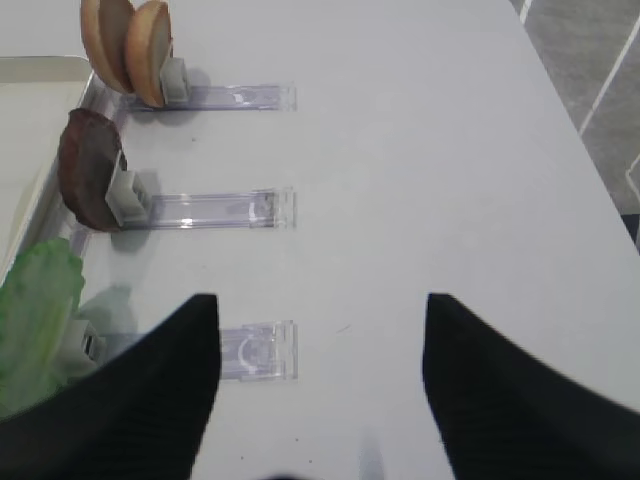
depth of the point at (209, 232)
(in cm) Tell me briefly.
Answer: About 39.7 cm.
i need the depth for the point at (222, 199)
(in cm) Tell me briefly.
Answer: 41.8 cm or so.
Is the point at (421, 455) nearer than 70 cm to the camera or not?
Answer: Yes.
